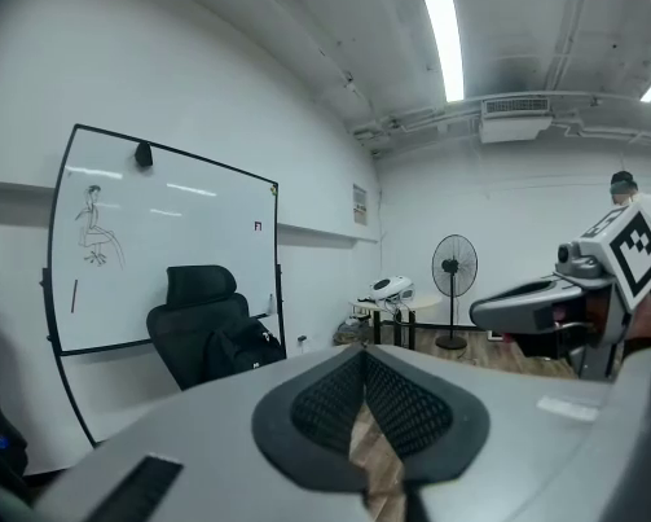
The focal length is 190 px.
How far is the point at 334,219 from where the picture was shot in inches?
86.77

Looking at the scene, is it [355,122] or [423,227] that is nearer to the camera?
[355,122]

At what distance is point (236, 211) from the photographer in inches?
43.71

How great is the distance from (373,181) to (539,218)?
2.698m

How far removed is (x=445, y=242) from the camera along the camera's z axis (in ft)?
8.219

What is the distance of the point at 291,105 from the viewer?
1.620m

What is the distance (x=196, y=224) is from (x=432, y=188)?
3.125 metres

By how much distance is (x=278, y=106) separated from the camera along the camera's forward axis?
149.4cm

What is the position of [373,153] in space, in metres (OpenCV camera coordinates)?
(0.823, -1.951, 3.158)

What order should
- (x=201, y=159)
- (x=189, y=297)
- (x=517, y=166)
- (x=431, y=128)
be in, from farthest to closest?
(x=431, y=128)
(x=517, y=166)
(x=201, y=159)
(x=189, y=297)

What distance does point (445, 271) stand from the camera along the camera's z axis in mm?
2143

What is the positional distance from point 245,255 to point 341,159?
1.858 meters

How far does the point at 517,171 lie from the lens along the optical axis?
1.882 m

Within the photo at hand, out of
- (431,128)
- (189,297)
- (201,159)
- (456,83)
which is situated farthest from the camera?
(431,128)

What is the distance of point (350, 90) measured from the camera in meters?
1.654

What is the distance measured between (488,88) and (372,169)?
2.153 meters

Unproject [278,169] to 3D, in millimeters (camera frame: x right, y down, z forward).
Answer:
(-408, -763, 1547)

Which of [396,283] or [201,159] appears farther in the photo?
[396,283]

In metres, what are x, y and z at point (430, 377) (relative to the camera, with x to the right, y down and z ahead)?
(0.040, 0.047, 0.064)

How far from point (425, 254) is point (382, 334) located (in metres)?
1.402

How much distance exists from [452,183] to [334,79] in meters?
2.246

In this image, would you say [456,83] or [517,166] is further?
[517,166]

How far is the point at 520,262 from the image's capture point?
1.944m
